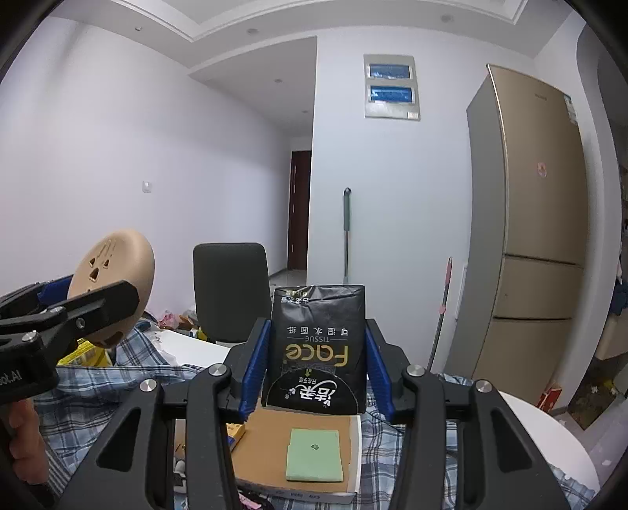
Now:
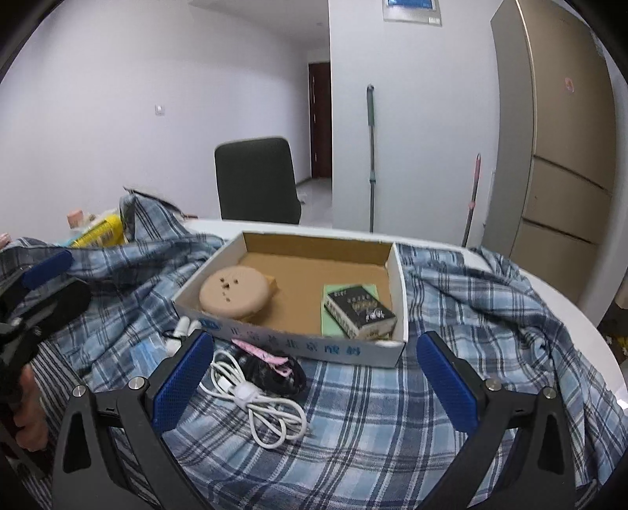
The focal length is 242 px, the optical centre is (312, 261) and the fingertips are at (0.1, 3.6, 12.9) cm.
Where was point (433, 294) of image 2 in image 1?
[391, 435]
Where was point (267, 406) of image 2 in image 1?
out of view
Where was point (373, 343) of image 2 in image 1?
[330, 494]
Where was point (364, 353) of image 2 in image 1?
[323, 498]
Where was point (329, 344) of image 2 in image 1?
[294, 492]
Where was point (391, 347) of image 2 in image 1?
[346, 496]
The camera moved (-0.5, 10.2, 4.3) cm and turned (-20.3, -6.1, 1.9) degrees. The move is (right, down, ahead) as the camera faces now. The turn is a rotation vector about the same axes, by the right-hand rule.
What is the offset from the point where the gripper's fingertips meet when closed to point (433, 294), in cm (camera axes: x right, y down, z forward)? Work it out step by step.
Match in image 1: (391, 435)
Lens distortion: too large to triangulate
Depth ≈ 29.4 cm
Right of the camera ≈ 16.3 cm
Down from the camera ≈ 4.4 cm
From the fingertips = (right, down, depth) − fingertips = (16.3, 4.4, 29.4) − (0.1, 3.6, 12.9) = (16.2, 0.8, 16.5) cm
Between the fingers? no
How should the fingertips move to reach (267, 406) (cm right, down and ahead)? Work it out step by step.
Match in image 1: out of view, so can't triangulate
Depth ≈ 16.0 cm
Right of the camera ≈ -3.5 cm
Down from the camera ≈ 11.2 cm
From the fingertips = (right, down, depth) − fingertips = (-3.5, 11.2, 16.0) − (0.1, 3.6, 12.9) = (-3.6, 7.6, 3.1) cm
Between the fingers? no
